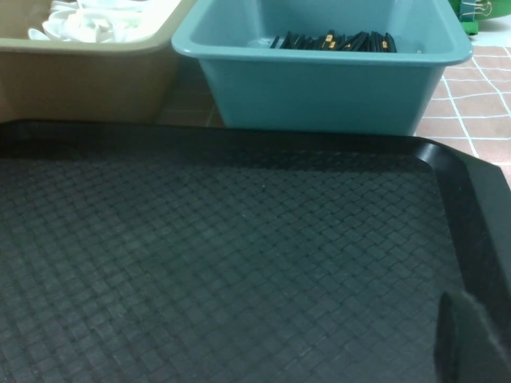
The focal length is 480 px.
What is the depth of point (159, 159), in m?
0.399
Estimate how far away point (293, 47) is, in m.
0.587
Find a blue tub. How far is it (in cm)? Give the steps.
Pixel: (318, 93)
Edge pixels: (201, 67), (445, 67)
Apparent span = 445 - 201 = 244 px
Real span ≈ 18.6 cm
Distance from the camera = focal length · real span / apparent span = 480 · 18.6 / 244 = 36.6 cm
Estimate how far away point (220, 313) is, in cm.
28.4
